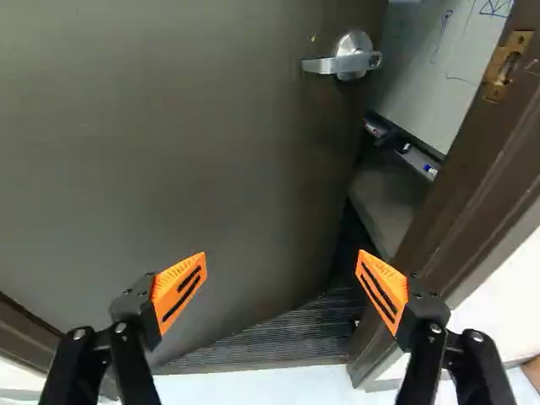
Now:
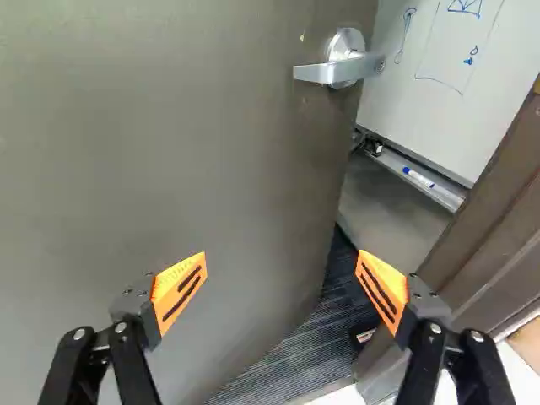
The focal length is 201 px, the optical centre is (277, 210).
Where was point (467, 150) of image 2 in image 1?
hidden
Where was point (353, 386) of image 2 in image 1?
[344, 366]
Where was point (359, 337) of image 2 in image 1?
[356, 323]
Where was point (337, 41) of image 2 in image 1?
[344, 41]
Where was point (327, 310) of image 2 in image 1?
[333, 296]
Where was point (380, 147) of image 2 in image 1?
[407, 145]
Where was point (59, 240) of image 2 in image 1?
[137, 165]
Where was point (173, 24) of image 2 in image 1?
[219, 32]
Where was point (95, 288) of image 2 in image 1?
[151, 205]
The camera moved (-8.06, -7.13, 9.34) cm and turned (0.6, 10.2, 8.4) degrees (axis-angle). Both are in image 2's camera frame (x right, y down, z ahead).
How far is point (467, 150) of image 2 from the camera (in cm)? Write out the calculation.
Same point in image 1: hidden, so can't triangulate
Depth ≈ 54.2 cm
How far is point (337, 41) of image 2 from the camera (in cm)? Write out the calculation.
Same point in image 1: (344, 41)
Lens distortion: small
With the camera's turn undone = (344, 41) rotated by (-0.6, -10.2, -8.4) degrees = (282, 45)
Disparity in x = 282 - 337 = -55 px
Pixels from centre = 282 - 277 = 5 px
Depth = (focal length * move right - pixels from centre * move ahead) / disparity = (201 * (-8.06) - 5 * 9.34) / (-55) = (-1620.06 - 46.7) / (-55) = -1666.76 / (-55) = 30.3 cm
